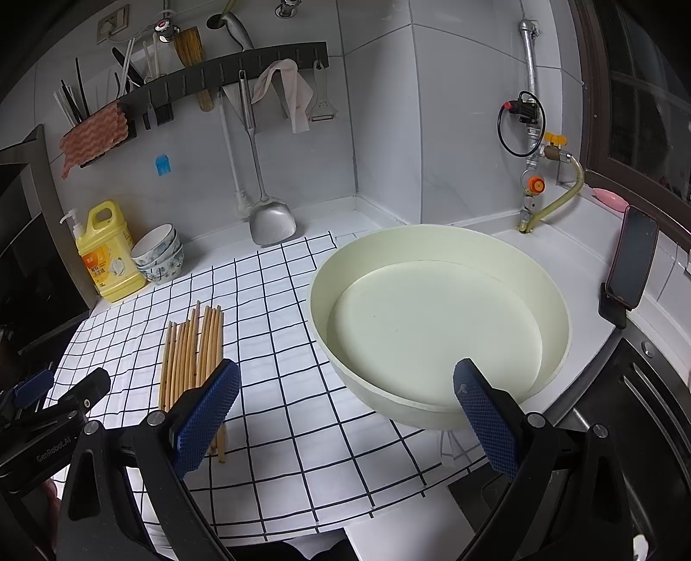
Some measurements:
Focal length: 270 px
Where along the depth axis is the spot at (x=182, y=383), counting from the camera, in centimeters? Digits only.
27

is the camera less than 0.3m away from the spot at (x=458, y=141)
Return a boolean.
false

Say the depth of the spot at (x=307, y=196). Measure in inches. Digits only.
24

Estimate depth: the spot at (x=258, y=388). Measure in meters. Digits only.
0.27

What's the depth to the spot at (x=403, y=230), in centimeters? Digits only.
37

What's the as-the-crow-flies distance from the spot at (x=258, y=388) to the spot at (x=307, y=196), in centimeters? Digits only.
47

